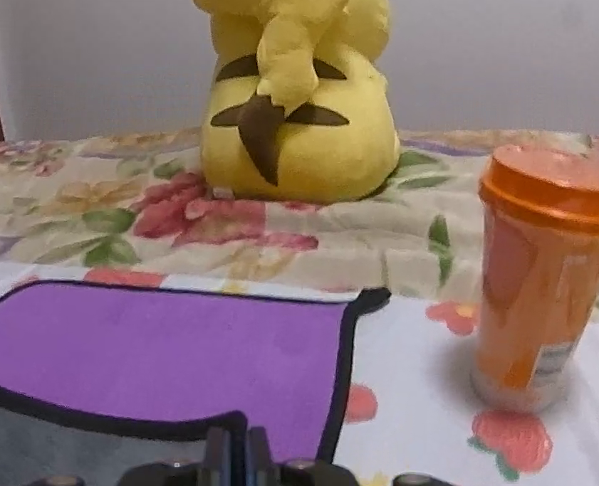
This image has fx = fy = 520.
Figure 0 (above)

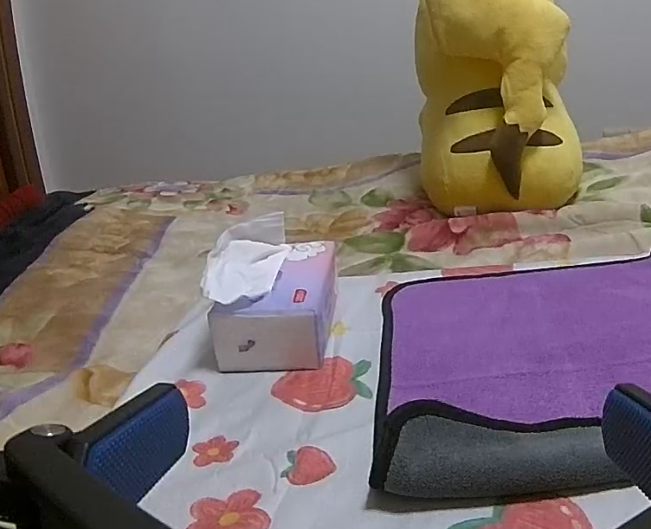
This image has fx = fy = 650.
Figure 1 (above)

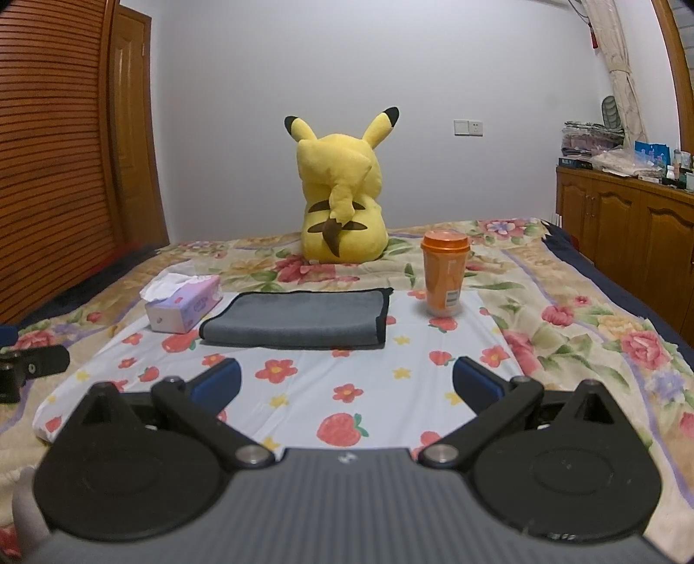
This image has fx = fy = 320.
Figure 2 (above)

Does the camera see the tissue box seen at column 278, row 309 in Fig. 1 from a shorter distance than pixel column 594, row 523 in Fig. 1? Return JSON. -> {"answer": false}
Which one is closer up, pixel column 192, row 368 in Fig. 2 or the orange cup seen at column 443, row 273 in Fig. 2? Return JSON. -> {"answer": "pixel column 192, row 368 in Fig. 2"}
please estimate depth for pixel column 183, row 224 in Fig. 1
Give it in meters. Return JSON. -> {"answer_m": 0.943}
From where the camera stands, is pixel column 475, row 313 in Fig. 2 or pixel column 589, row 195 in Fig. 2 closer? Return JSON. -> {"answer": "pixel column 475, row 313 in Fig. 2"}
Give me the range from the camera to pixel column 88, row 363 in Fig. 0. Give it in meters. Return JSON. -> {"answer_m": 0.309}
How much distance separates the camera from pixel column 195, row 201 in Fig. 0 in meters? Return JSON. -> {"answer_m": 0.648}
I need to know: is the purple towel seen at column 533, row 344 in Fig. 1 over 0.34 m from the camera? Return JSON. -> {"answer": true}
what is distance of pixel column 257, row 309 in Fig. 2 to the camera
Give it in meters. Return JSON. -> {"answer_m": 0.565}
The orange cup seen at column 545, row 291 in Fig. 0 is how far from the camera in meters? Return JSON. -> {"answer_m": 0.234}
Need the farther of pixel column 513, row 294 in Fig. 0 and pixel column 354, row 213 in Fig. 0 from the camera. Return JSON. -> {"answer": "pixel column 354, row 213 in Fig. 0"}
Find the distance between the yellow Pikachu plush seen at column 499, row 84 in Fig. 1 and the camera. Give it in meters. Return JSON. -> {"answer_m": 0.812}
